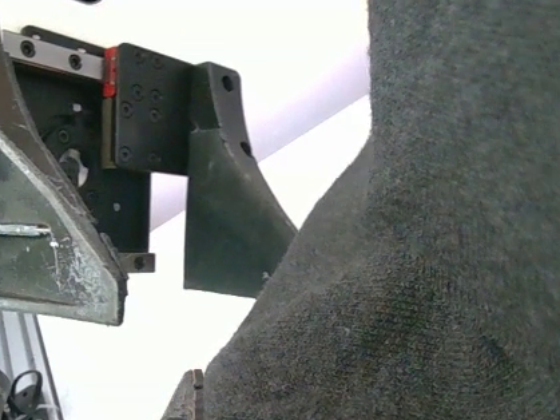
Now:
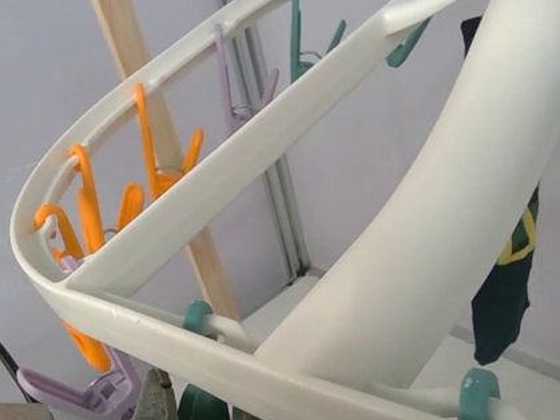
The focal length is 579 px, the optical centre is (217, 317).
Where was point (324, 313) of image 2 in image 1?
moved
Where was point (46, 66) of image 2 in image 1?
out of view
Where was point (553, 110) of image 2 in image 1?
out of view
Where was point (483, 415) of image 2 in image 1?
moved
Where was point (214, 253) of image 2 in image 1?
out of view
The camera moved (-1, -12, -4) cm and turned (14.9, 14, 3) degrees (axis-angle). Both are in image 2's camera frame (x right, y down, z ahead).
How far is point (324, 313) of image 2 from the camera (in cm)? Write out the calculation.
Match in image 1: it moved, so can't triangulate
Estimated depth ≈ 13.3 cm
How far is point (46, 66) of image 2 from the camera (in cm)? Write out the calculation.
Match in image 1: out of view, so can't triangulate
Estimated depth ≈ 65.9 cm
